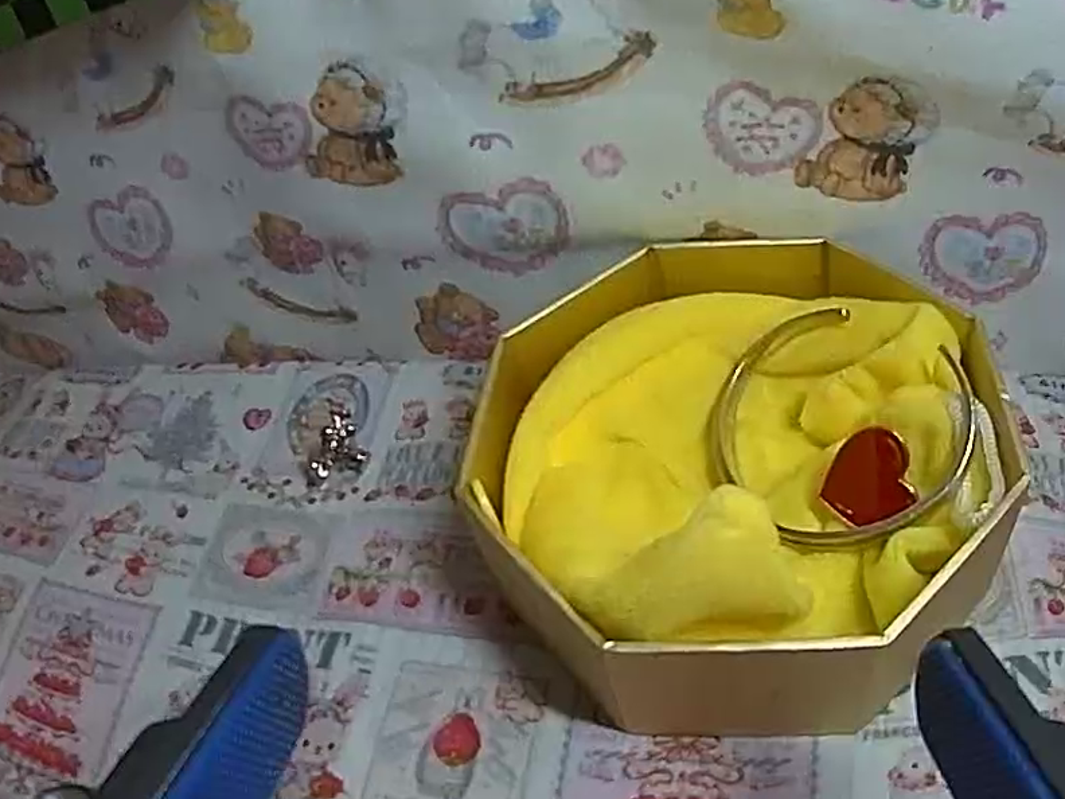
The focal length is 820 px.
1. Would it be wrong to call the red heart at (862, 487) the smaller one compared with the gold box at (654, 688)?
No.
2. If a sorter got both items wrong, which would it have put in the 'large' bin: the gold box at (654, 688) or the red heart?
The red heart.
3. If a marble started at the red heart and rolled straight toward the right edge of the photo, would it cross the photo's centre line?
No.
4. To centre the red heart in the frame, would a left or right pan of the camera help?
Right.
